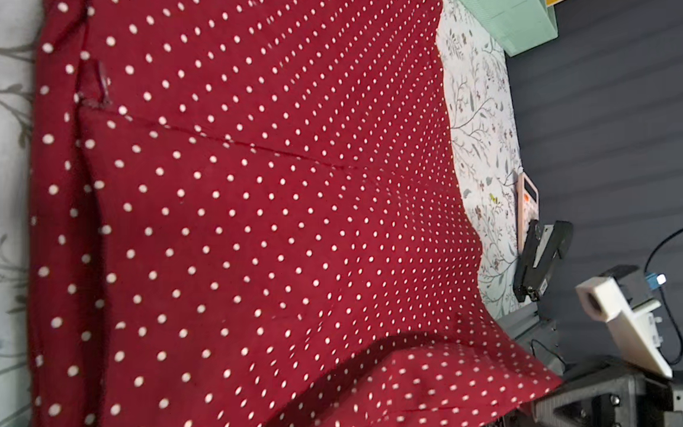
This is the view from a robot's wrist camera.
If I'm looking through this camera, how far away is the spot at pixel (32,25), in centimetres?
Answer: It's 17 centimetres away.
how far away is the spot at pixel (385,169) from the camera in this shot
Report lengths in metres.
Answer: I'd estimate 0.33 metres.
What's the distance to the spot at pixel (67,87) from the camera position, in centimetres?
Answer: Close to 17 centimetres.
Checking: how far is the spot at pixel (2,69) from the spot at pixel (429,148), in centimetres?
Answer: 32 centimetres or so.
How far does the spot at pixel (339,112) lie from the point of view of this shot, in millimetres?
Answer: The depth is 301 millimetres.
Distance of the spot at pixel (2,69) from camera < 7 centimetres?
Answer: no
